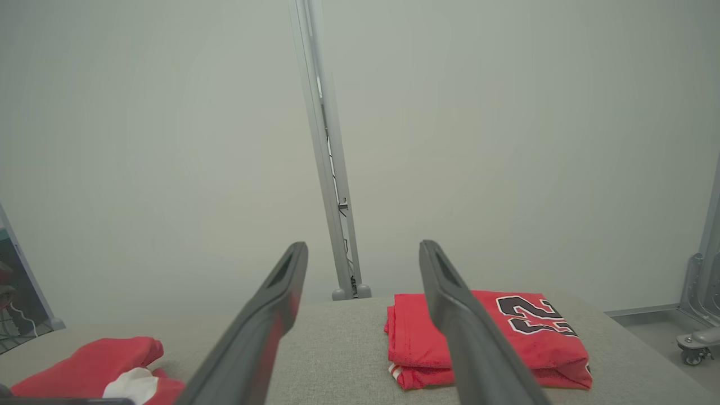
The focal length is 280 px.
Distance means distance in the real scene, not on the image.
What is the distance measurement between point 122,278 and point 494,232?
1.099 metres

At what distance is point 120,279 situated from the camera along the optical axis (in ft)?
2.715

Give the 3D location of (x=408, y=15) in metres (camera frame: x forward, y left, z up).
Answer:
(0.643, -0.116, 0.440)

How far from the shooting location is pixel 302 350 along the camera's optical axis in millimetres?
374

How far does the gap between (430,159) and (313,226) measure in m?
0.361

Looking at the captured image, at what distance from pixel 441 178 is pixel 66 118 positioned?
1026 mm

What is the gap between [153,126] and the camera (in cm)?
71.7

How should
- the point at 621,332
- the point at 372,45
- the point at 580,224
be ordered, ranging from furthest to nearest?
the point at 580,224
the point at 372,45
the point at 621,332

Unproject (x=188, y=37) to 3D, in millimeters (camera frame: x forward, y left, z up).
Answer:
(664, 415, 405)

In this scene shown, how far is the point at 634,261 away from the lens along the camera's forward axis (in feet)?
2.485

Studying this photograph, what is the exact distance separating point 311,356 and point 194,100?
0.672m

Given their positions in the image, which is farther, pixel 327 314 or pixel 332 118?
pixel 332 118

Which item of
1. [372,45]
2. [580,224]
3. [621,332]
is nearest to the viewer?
[621,332]

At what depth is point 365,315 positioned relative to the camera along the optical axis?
44.9cm

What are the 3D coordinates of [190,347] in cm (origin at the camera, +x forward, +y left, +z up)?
(41.6, 25.4, -21.8)

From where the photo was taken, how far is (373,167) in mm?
737

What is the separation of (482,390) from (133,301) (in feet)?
3.613

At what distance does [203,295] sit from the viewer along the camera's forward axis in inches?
32.73

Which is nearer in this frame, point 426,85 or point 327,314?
point 327,314

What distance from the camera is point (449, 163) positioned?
0.722 metres

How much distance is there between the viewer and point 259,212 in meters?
0.765

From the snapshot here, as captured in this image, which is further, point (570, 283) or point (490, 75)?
point (570, 283)

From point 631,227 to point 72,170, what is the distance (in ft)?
5.108
